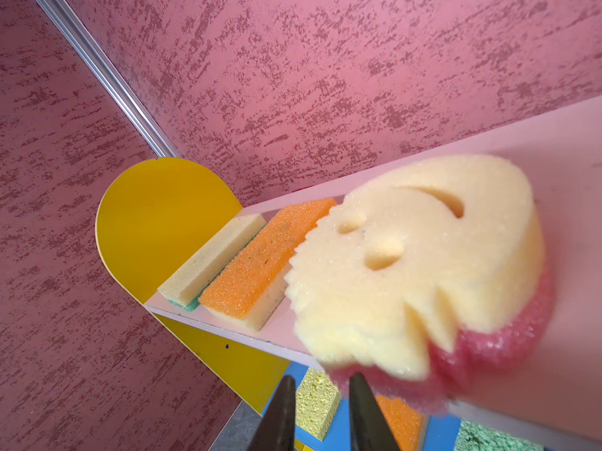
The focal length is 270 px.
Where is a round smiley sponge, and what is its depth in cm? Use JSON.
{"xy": [421, 313], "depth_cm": 7.7}
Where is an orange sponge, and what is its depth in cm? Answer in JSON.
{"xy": [243, 295], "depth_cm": 17.7}
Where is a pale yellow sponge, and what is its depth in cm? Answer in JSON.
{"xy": [186, 283], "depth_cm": 25.4}
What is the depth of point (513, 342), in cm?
8.0
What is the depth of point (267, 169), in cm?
49.0
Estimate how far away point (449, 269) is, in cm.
7.8
